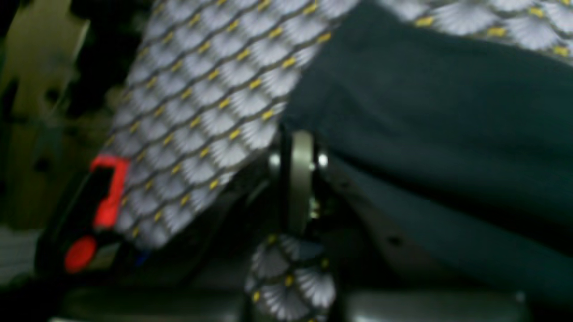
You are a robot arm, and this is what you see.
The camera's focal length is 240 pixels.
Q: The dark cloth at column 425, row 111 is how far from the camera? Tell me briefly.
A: Estimated at 0.138 meters.
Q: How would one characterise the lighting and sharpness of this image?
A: Dimly lit and somewhat blurry.
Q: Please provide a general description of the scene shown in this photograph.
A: A dark, plain cloth lies over a surface covered with a grey fabric that bears a repeating fan-shaped pattern with yellow accents. The dark parts of a gripper are visible at the lower centre, and a black and red object rests at the left. The upper left corner shows a dim, blurred background.
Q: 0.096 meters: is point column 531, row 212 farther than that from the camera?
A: yep
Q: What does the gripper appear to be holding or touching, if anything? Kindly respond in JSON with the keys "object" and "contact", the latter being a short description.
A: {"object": "dark cloth", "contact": "the gripper appears to be at the edge of the cloth, though a firm grasp cannot be confirmed"}
